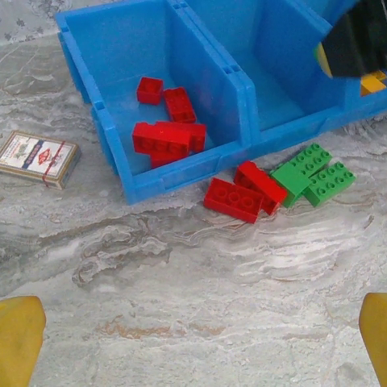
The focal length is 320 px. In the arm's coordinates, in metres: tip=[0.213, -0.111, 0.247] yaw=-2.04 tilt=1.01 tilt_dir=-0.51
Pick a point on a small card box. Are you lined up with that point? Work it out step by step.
Small card box: pixel (36, 158)
Spot straight below the gripper: (184, 367)
Gap right in the image: about -0.186 m
Gap up in the image: about 0.219 m
Image right, in the arm's axes = (cos(yaw), sin(yaw)) = (cos(-2.04), sin(-2.04)) = (-0.452, -0.892)
Image up, in the arm's axes = (-sin(yaw), cos(yaw)) = (0.892, -0.452)
Move = gap right * image right + gap up * image up = -0.186 * (-0.452, -0.892) + 0.219 * (0.892, -0.452) = (0.279, 0.067) m
Goal = tip + move = (0.213, -0.111) + (0.279, 0.067) = (0.492, -0.044) m
Length of the move = sqrt(0.279^2 + 0.067^2) = 0.287 m
Lined up (within 0.02 m)? 0.287 >= 0.02, so no
